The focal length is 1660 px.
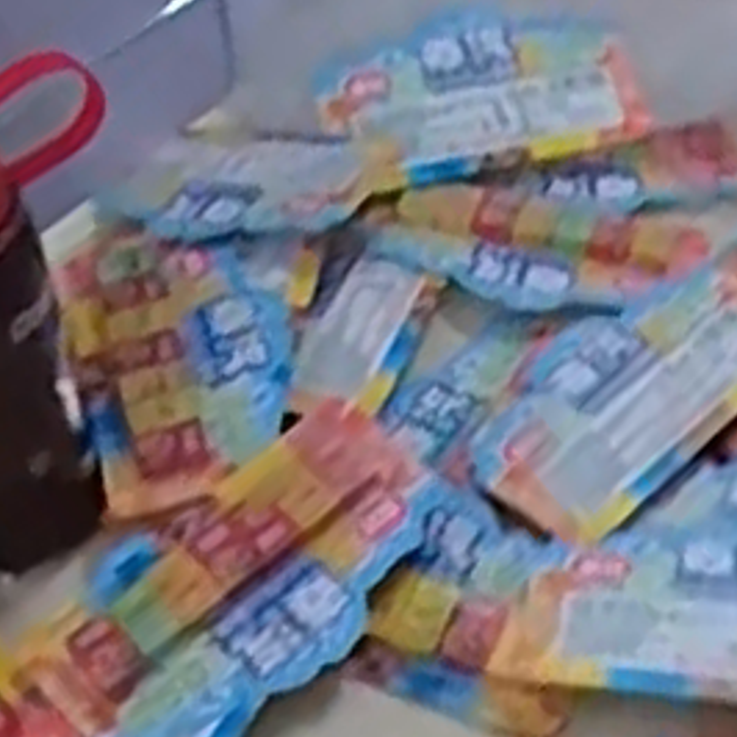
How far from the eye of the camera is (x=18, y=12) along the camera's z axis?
0.65m

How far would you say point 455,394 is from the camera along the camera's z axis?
66.2cm

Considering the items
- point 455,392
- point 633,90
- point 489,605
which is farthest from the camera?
point 633,90

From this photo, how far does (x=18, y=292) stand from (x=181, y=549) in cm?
10.9

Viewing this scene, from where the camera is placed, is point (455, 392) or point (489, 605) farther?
point (455, 392)

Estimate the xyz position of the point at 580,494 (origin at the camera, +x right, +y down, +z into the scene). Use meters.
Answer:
(0.078, 0.046, 0.604)

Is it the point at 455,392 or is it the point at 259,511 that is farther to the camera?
the point at 455,392

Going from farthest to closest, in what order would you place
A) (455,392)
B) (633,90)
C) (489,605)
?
(633,90) → (455,392) → (489,605)

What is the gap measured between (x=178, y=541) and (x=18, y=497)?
61 mm

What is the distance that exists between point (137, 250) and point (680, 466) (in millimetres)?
236

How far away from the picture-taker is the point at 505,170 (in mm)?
727

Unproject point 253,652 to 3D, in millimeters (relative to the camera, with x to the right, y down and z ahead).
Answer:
(-38, 95, 566)

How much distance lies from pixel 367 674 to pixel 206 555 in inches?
2.70

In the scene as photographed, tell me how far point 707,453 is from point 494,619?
10.8cm

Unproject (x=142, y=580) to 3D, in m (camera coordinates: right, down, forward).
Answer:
(-0.077, 0.072, 0.582)

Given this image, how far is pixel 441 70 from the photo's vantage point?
0.74 meters

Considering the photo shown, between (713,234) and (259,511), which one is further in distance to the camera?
(713,234)

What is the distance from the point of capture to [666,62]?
28.83 inches

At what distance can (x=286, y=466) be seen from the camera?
59.9cm

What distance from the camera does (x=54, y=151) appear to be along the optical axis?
549 millimetres

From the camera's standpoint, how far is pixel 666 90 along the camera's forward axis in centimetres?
73.4

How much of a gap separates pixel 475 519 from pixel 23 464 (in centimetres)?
16.0

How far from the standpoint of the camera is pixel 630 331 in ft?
2.15
